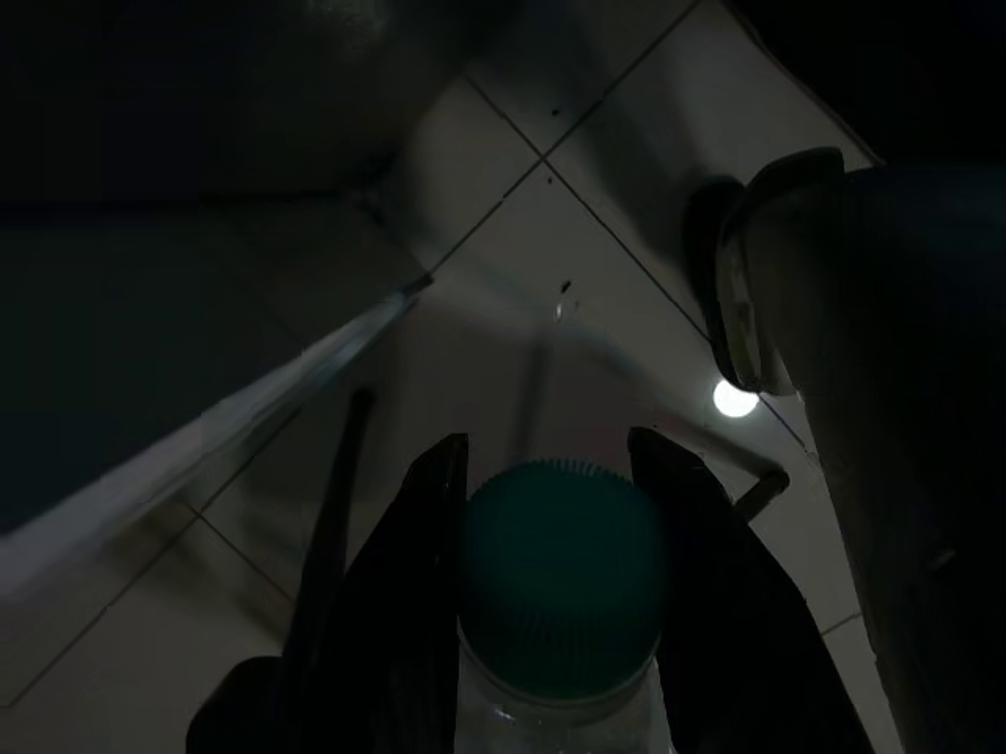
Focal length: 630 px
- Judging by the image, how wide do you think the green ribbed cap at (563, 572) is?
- 1.0 inches.
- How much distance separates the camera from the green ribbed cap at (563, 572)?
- 2.9 inches.
